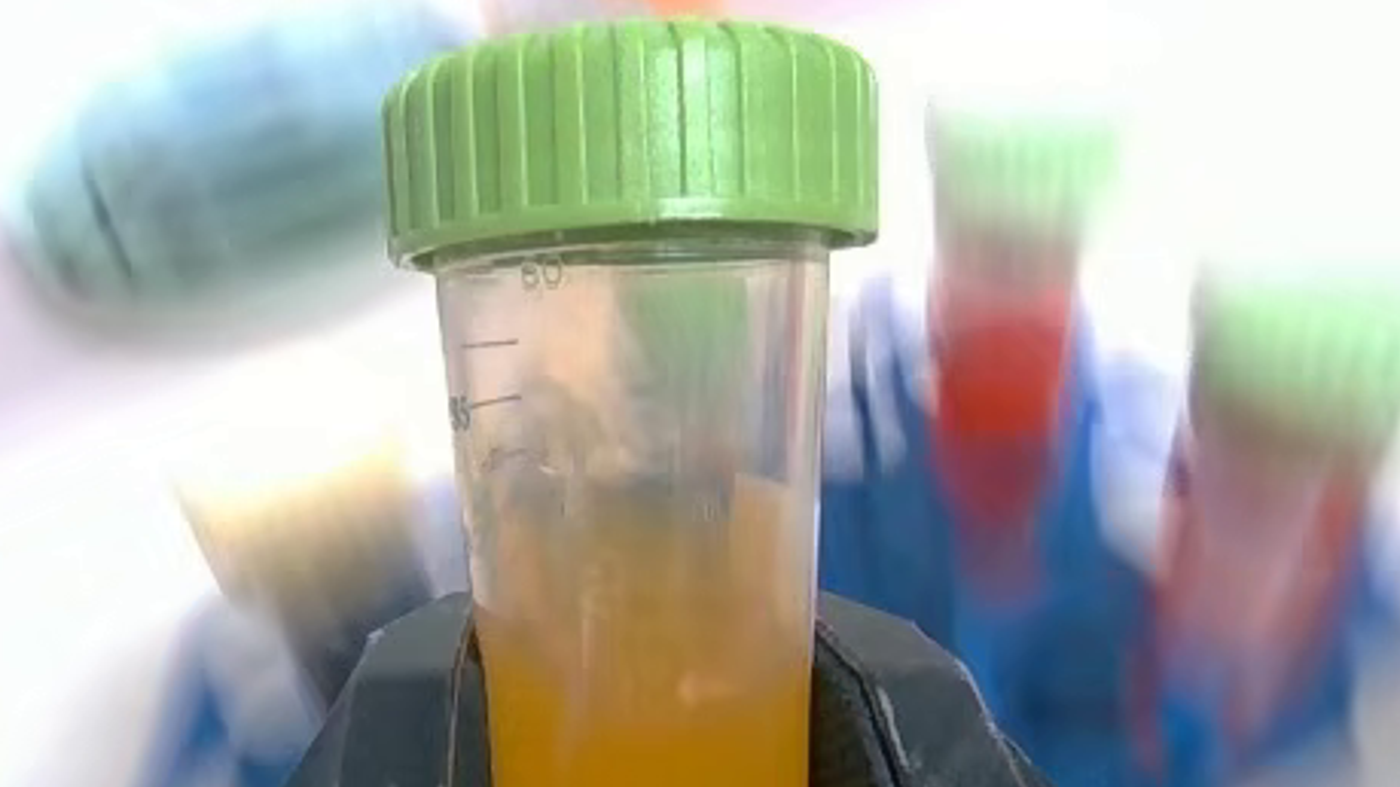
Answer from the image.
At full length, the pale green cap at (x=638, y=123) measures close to 0.031 m.
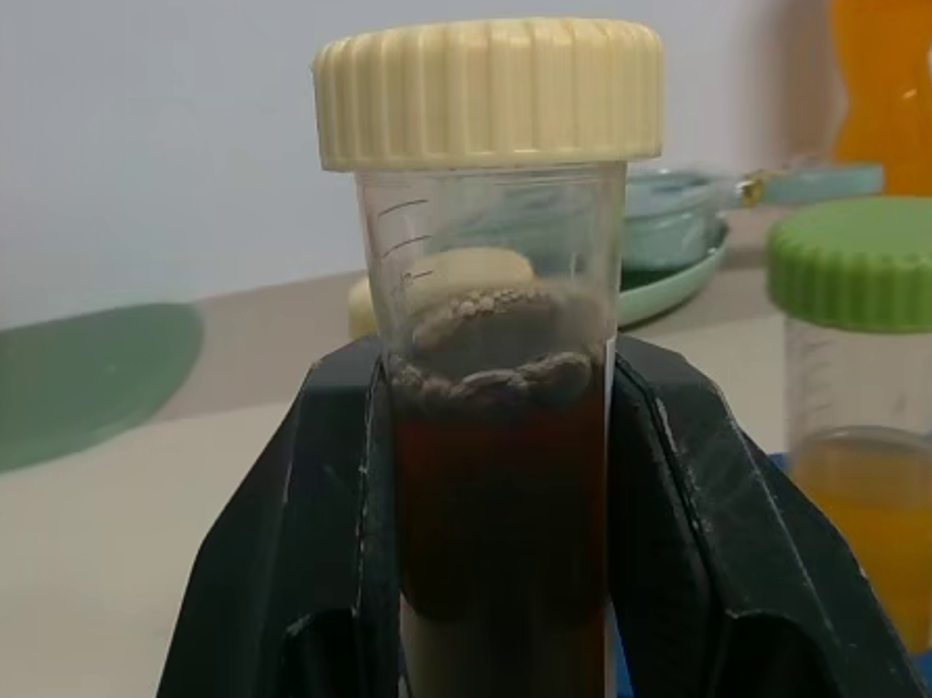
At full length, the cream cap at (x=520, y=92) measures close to 0.031 m.
